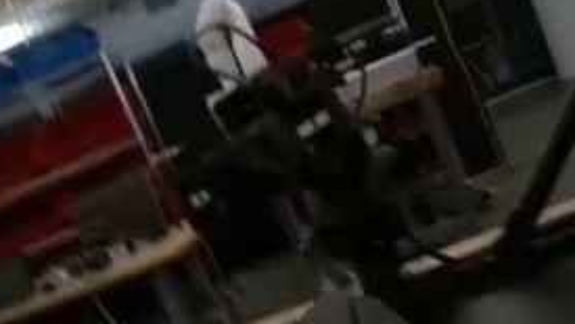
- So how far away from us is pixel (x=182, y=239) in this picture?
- roughly 2.71m
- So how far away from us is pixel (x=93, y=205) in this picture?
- roughly 3.22m
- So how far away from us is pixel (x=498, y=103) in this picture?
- roughly 4.05m
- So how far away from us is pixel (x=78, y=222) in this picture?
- roughly 3.22m
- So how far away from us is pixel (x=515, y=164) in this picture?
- roughly 3.75m
